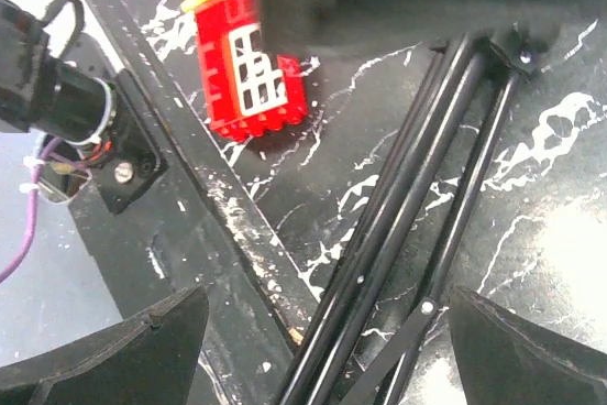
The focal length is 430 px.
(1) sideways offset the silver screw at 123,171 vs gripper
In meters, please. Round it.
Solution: left: 0.18m
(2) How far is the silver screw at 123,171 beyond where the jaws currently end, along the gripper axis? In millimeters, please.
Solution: around 209mm
